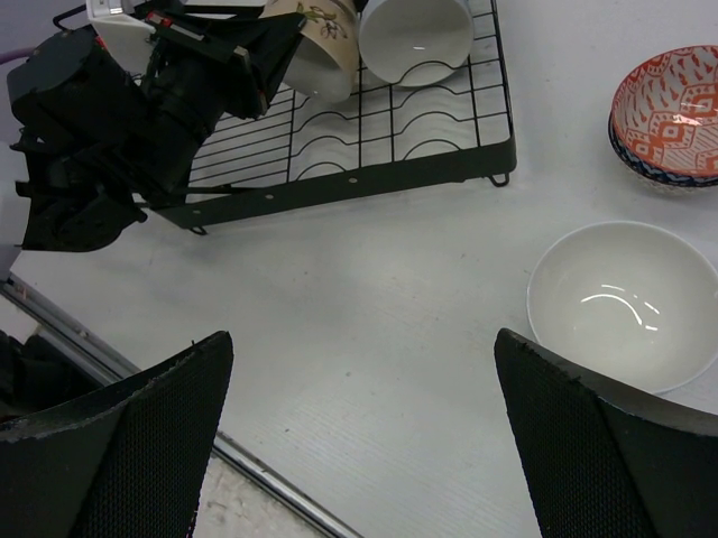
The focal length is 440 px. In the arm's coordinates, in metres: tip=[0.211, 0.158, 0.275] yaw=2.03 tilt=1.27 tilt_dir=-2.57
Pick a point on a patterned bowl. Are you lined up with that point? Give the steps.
Patterned bowl: pixel (668, 112)
Where the gripper would land if it went straight down: (473, 401)
Error right in the picture: about 0.186 m
Error up in the picture: about 0.224 m
Picture right, in the arm's axes = (cos(yaw), sin(yaw)) = (cos(2.03), sin(2.03)) = (-0.443, 0.896)
Picture up, in the arm's axes = (-sin(yaw), cos(yaw)) = (-0.896, -0.443)
Move = error right * picture right + error up * picture up = 0.186 * (-0.443, 0.896) + 0.224 * (-0.896, -0.443) = (-0.283, 0.067) m
Target = tip + move = (0.211, 0.158) + (-0.283, 0.067) = (-0.072, 0.225) m
Distance to move = sqrt((-0.283)^2 + 0.067^2) = 0.291 m
Lined up (within 0.02 m)? 0.291 >= 0.02, so no
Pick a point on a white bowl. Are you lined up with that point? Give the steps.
White bowl: pixel (623, 305)
Where the gripper would land if it went straight down: (473, 401)
Error right in the picture: about 0.124 m
Error up in the picture: about 0.066 m
Picture right, in the arm's axes = (cos(yaw), sin(yaw)) = (cos(2.03), sin(2.03)) = (-0.443, 0.896)
Picture up, in the arm's axes = (-sin(yaw), cos(yaw)) = (-0.896, -0.443)
Move = error right * picture right + error up * picture up = 0.124 * (-0.443, 0.896) + 0.066 * (-0.896, -0.443) = (-0.114, 0.082) m
Target = tip + move = (0.211, 0.158) + (-0.114, 0.082) = (0.097, 0.240) m
Distance to move = sqrt((-0.114)^2 + 0.082^2) = 0.140 m
Lined up (within 0.02 m)? 0.140 >= 0.02, so no
